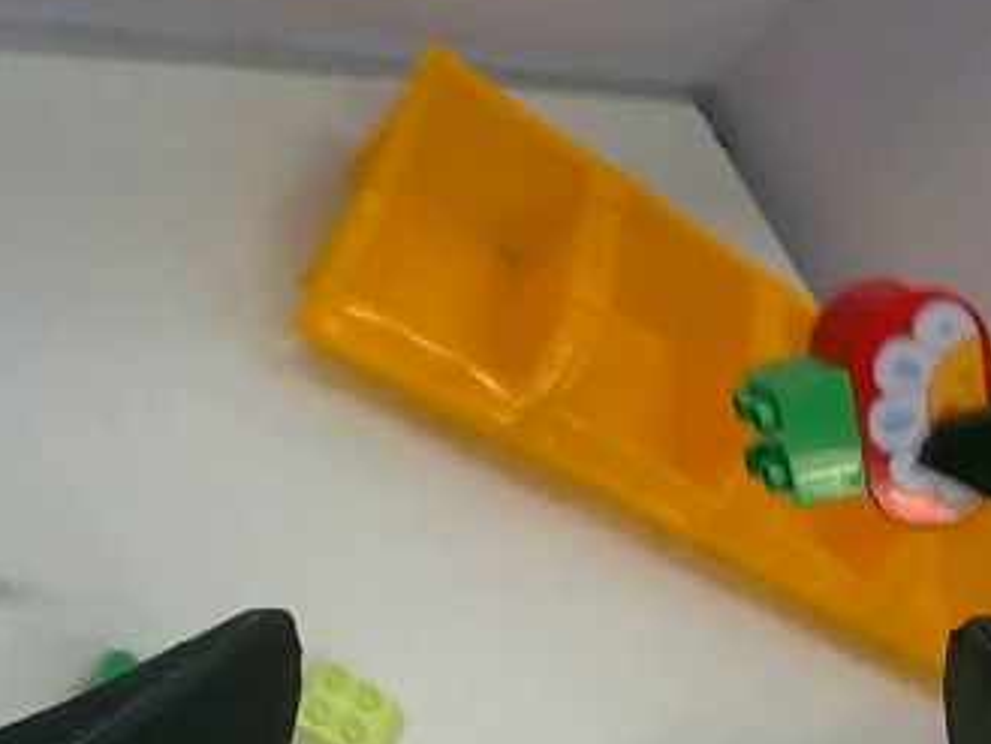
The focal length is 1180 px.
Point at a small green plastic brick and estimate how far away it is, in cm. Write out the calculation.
Position in the image: (799, 402)
Opposite edges: (788, 360), (812, 503)
Apparent size = sqrt((812 - 788)^2 + (503 - 360)^2) = 145 px
Actual size ≈ 3.7 cm
Depth = focal length * actual size / apparent size = 1180 * 3.7 / 145 = 30.1 cm
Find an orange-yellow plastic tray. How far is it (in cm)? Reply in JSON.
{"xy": [498, 275], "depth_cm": 67.4}
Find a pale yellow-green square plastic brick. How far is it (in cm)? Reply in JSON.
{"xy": [350, 718], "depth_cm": 47.1}
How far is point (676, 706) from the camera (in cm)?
60.5
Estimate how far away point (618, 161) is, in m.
0.815
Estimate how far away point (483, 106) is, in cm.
62.7
